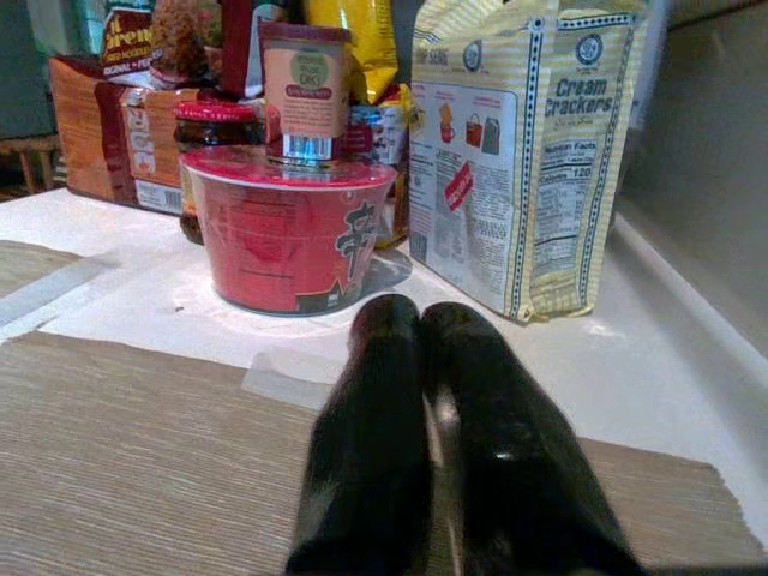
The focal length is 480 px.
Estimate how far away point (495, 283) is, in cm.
31.6
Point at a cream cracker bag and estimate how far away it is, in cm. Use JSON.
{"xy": [528, 156], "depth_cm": 26.9}
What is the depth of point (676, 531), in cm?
17.1
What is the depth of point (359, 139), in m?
0.386
